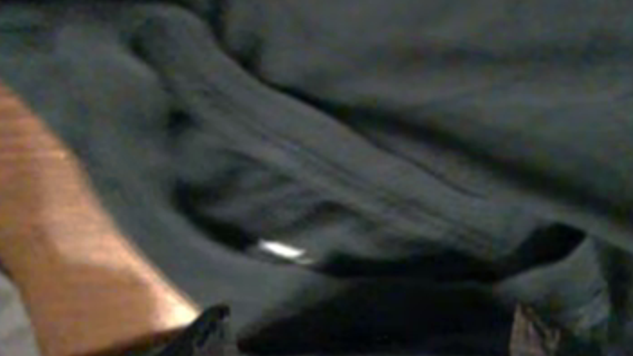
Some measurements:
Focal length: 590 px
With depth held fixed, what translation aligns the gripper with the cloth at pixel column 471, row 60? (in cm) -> right by 2.9 cm, then up by 1.1 cm
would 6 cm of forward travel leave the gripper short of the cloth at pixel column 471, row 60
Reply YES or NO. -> YES
